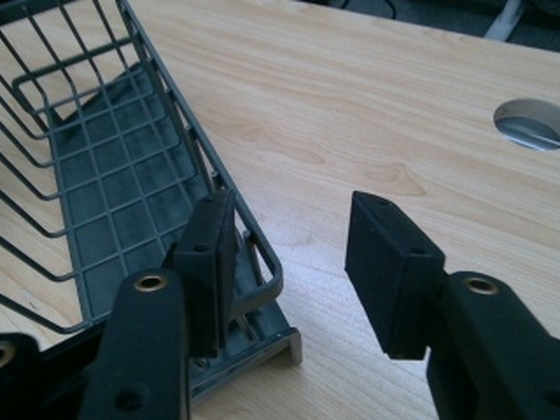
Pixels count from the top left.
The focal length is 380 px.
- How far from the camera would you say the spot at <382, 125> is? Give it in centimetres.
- Depth: 27.4 centimetres.
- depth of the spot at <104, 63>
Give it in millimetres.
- 347 millimetres or so.
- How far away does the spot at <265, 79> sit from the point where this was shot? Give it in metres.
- 0.314 metres.
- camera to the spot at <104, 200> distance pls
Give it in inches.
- Depth: 8.8 inches.
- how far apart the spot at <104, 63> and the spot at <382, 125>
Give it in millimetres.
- Around 260 millimetres, point to point.
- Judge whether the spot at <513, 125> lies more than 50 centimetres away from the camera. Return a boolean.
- False
